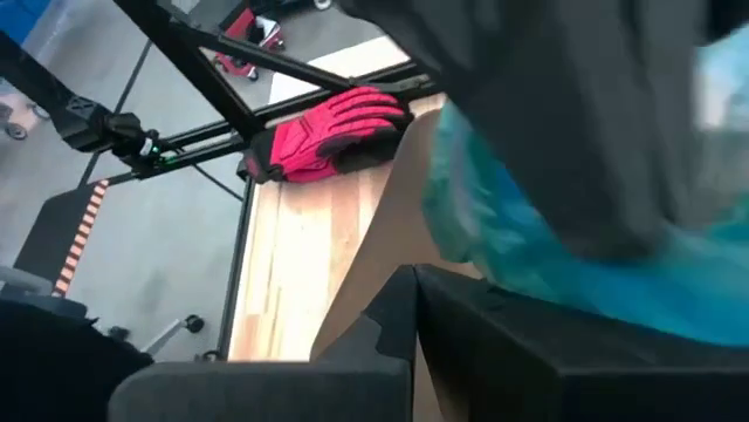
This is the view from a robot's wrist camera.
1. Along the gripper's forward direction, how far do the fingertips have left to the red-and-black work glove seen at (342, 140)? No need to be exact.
Approx. 42 cm.
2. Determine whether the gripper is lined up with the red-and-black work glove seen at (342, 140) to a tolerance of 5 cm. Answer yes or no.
No.
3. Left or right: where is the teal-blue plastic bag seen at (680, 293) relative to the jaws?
The teal-blue plastic bag seen at (680, 293)? right.
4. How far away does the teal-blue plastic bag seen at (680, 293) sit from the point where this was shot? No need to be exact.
The teal-blue plastic bag seen at (680, 293) sits about 5 cm away.
